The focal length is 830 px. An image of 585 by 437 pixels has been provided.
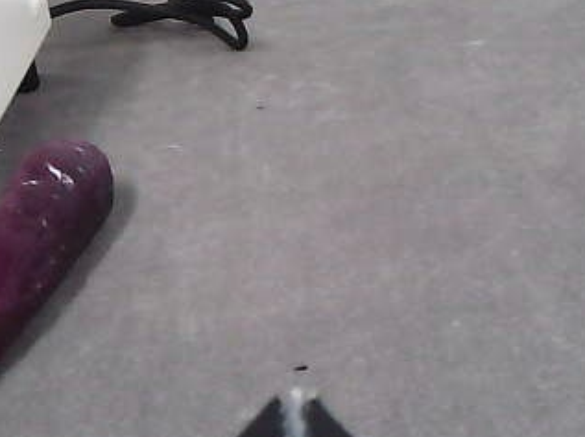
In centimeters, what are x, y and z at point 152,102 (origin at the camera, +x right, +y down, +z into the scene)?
(-9.0, -7.4, 53.8)

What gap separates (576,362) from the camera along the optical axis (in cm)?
31.3

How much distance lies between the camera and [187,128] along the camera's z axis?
503 mm

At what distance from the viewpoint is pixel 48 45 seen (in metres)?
0.636

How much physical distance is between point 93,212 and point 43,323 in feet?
0.197

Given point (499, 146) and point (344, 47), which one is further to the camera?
point (344, 47)

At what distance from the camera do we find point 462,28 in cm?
63.6

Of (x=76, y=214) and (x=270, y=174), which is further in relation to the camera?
(x=270, y=174)

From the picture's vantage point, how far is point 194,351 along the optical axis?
0.325m

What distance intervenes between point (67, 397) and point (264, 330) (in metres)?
0.080

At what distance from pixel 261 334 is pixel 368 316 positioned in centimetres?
4.5

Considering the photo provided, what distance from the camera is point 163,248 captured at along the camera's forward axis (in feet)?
1.277

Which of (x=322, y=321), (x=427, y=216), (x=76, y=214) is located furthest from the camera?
(x=427, y=216)

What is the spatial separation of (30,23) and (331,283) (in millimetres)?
278

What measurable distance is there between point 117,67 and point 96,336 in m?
0.304

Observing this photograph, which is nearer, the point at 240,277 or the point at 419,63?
the point at 240,277

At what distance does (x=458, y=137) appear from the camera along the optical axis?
1.564 feet

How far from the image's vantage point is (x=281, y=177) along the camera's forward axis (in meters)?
0.445

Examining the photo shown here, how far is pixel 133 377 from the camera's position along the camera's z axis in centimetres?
31.3

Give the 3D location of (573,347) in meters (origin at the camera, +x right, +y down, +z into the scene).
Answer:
(0.109, 0.050, 0.320)

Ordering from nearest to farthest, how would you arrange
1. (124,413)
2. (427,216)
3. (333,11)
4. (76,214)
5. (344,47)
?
(124,413) < (76,214) < (427,216) < (344,47) < (333,11)

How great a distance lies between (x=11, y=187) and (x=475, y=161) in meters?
0.238

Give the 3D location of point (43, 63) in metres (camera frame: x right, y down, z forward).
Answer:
(-0.177, -0.110, 0.601)
